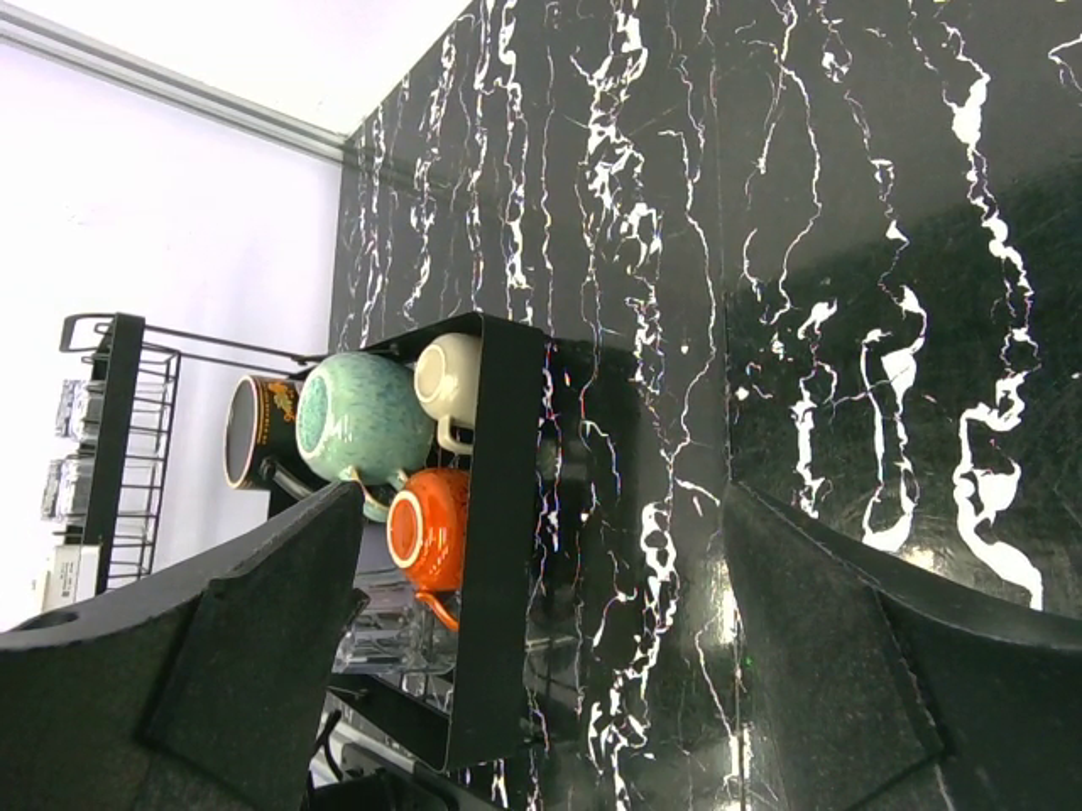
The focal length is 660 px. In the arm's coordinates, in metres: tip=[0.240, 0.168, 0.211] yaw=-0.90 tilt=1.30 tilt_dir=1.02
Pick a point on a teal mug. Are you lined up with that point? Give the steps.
Teal mug: pixel (364, 419)
Where the gripper would land if it went straight down: (928, 535)
Offset right in the picture: about -0.339 m
Offset up in the picture: about 0.104 m
Picture right, in the arm's axes = (cos(yaw), sin(yaw)) = (cos(-0.90), sin(-0.90)) = (0.622, -0.783)
Picture up, in the arm's axes = (-sin(yaw), cos(yaw)) = (0.783, 0.622)
Move = offset right * picture right + offset up * picture up = -0.339 * (0.622, -0.783) + 0.104 * (0.783, 0.622) = (-0.129, 0.330) m
Target = tip + move = (0.240, 0.168) + (-0.129, 0.330) = (0.111, 0.498) m
Length of the move = sqrt((-0.129)^2 + 0.330^2) = 0.354 m
Lined up (within 0.02 m)? 0.354 >= 0.02, so no
